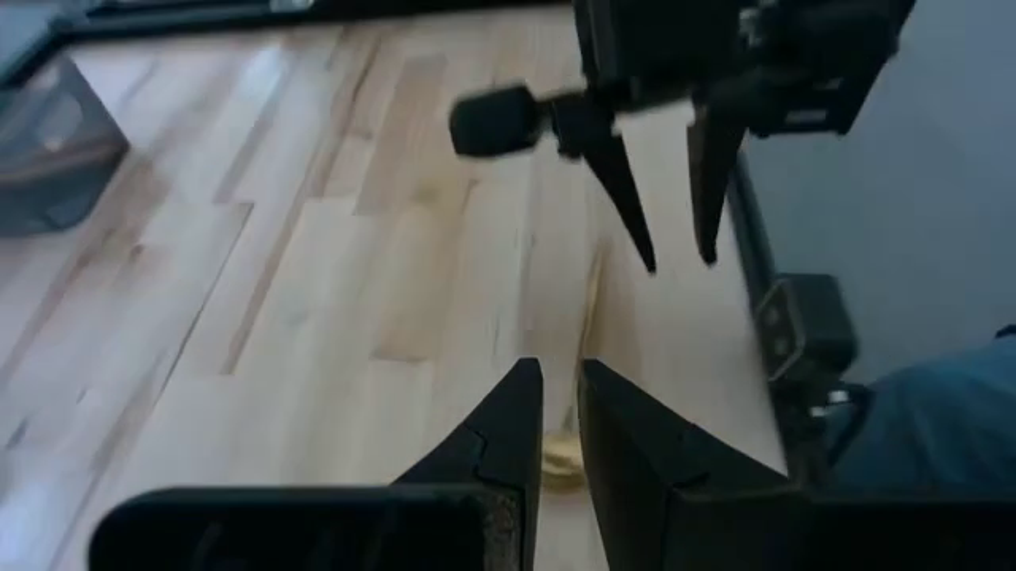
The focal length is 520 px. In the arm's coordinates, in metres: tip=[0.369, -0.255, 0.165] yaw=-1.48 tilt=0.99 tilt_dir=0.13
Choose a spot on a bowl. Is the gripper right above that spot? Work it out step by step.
Bowl: pixel (559, 460)
Going straight down, the gripper lands at: (557, 542)
Offset right in the picture ≈ 0.003 m
Offset up in the picture ≈ 0.036 m
Picture right, in the arm's axes = (cos(yaw), sin(yaw)) = (cos(-1.48), sin(-1.48)) = (0.091, -0.996)
Picture up, in the arm's axes = (-sin(yaw), cos(yaw)) = (0.996, 0.091)
Move = offset right * picture right + offset up * picture up = 0.003 * (0.091, -0.996) + 0.036 * (0.996, 0.091) = (0.036, 0.000) m
New position = tip + move = (0.369, -0.255) + (0.036, 0.000) = (0.405, -0.255) m
Distance to move = sqrt(0.036^2 + 0.000^2) = 0.036 m
Lined up (within 0.02 m)? 0.036 >= 0.02, so no
